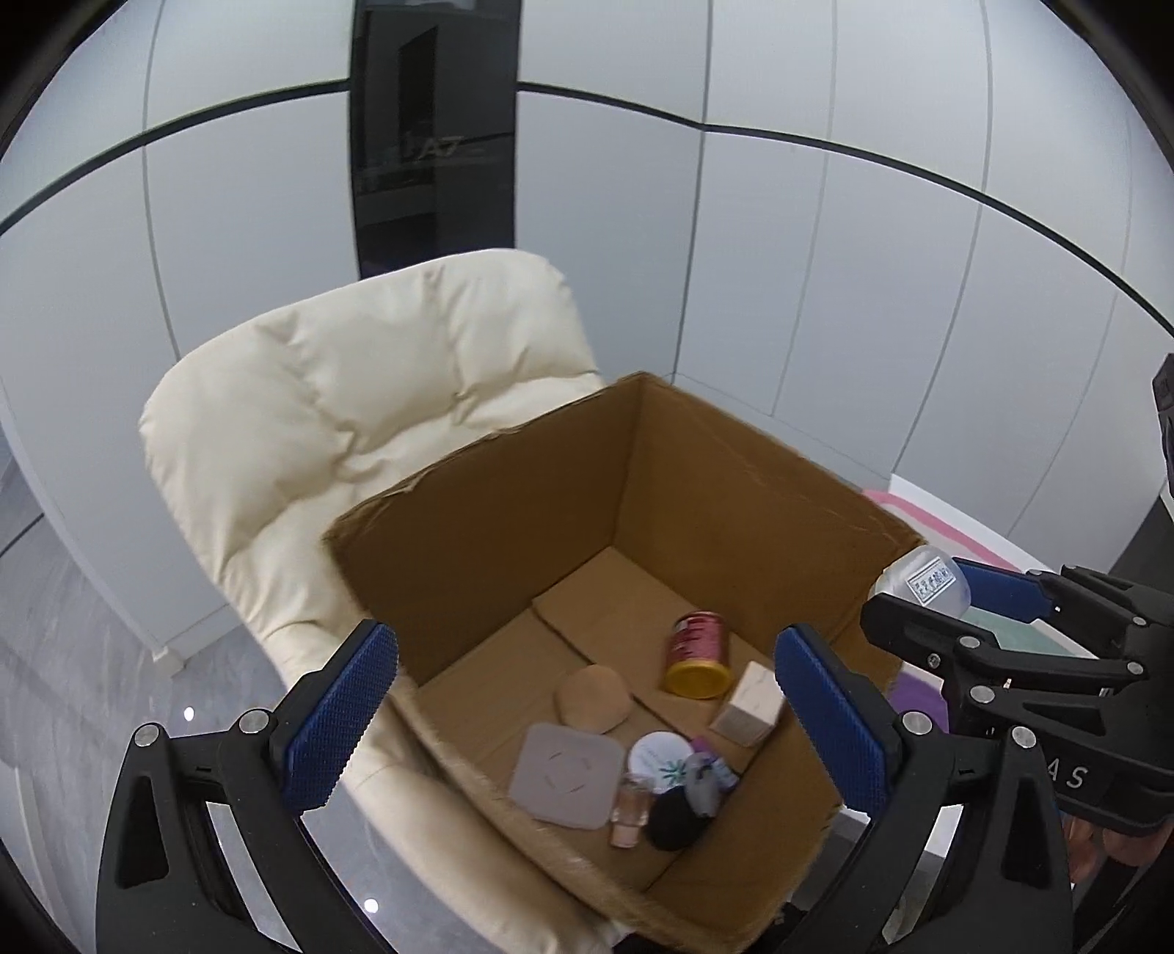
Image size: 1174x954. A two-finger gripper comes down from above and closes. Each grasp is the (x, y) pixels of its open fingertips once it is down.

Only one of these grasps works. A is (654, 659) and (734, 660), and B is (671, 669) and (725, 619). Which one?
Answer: A

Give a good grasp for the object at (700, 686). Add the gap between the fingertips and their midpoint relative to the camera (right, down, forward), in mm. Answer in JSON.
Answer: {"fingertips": [[656, 652], [734, 663]], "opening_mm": 75, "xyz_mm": [102, 148, 383]}

